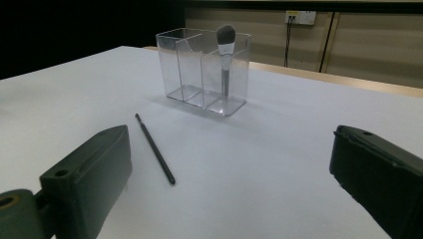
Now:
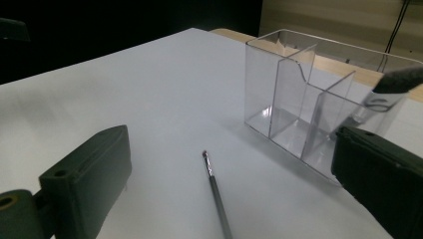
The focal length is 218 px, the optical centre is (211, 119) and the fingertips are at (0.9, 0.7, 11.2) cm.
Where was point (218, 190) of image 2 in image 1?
[148, 131]
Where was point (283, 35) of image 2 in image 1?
[182, 32]
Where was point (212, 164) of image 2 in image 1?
[143, 119]
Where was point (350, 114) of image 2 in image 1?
[221, 66]
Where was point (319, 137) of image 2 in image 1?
[216, 95]
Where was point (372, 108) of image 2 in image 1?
[225, 56]
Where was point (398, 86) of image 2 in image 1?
[224, 37]
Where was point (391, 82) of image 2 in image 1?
[220, 35]
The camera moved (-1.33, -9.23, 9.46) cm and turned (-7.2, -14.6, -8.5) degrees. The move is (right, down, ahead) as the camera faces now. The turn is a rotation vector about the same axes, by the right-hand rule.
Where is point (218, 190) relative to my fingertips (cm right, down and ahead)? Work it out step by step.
Match in image 1: (148, 131)
Lens distortion: small
Without the rotation = (148, 131) rotated by (7.2, 14.6, 8.5) degrees = (206, 99)
Shift in y = 99 - 190 = -91 px
Pixels from centre = 99 - 119 = -20 px
Depth = (focal length · move down - pixels from centre · move ahead) / shift = (218 · (-9.23) - (-20) · 9.46) / (-91) = (-2012.14 - (-189.2)) / (-91) = -1822.94 / (-91) = 20.0 cm
Right of the camera = (x - centre x) · depth / focal length = (218 - 211) · 20.0 / 218 = 0.6 cm
Down from the camera = (y - centre y) · depth / focal length = (190 - 119) · 20.0 / 218 = 6.5 cm
From the fingertips = (right, down, depth) - fingertips = (0.6, 6.5, 20.0) - (0.9, 0.7, 11.2) = (-0.3, 5.8, 8.8) cm
Is that point where the fingertips would close? no
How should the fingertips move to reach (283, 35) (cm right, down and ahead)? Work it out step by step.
Match in image 1: (182, 32)
Lens distortion: small
Without the rotation = (182, 32) rotated by (7.2, 14.6, 8.5) degrees = (254, -2)
Shift in y = -2 - 35 = -37 px
Pixels from centre = -2 - 119 = -121 px
Depth = (focal length · move down - pixels from centre · move ahead) / shift = (218 · (-9.23) - (-121) · 9.46) / (-37) = (-2012.14 - (-1144.66)) / (-37) = -867.48 / (-37) = 23.4 cm
Right of the camera = (x - centre x) · depth / focal length = (283 - 211) · 23.4 / 218 = 7.7 cm
Down from the camera = (y - centre y) · depth / focal length = (35 - 119) · 23.4 / 218 = -9.0 cm
From the fingertips = (right, down, depth) - fingertips = (7.7, -9.0, 23.4) - (0.9, 0.7, 11.2) = (6.8, -9.7, 12.2) cm
Is that point where the fingertips would close? no
